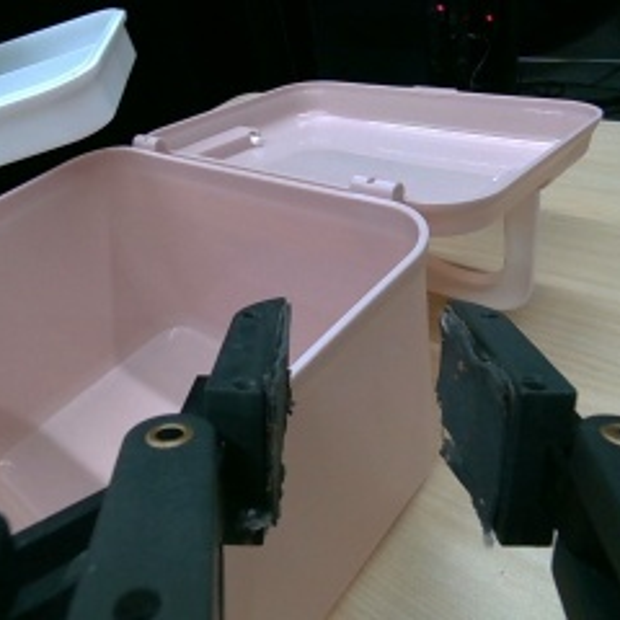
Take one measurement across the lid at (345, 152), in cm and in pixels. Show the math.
Real span ≈ 22.1 cm
Endpoints: (149, 134), (558, 172)
Apparent span = √((558 - 149)² + (172 - 134)²) = 411 px
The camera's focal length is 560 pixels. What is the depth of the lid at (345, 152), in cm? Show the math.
Depth = focal length · real span / apparent span = 560 · 22.1 / 411 = 30.1 cm
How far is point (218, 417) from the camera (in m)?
0.072
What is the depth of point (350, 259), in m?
0.227
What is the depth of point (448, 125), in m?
0.338
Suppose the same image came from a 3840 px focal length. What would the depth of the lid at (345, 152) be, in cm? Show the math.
Depth = focal length · real span / apparent span = 3840 · 22.1 / 411 = 206.5 cm
